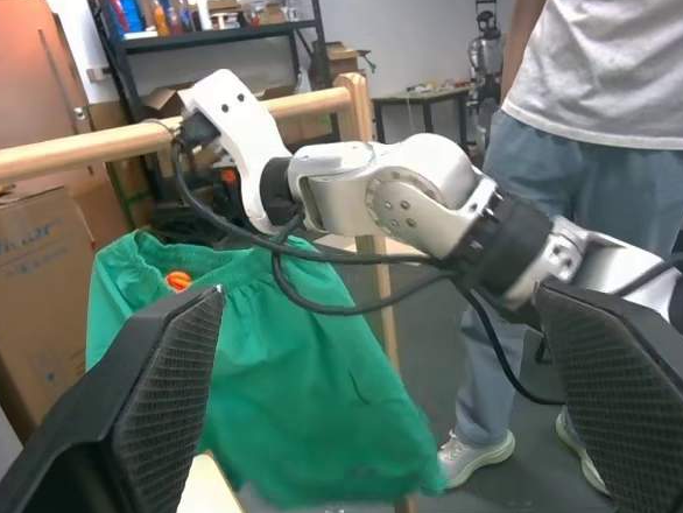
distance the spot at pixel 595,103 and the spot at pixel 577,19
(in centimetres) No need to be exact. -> 13 cm.
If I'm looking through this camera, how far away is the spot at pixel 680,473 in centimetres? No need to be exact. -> 6 cm.
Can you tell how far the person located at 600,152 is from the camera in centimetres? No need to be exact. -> 78 cm.
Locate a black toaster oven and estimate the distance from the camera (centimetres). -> I can't answer that: there isn't a black toaster oven in the photo.
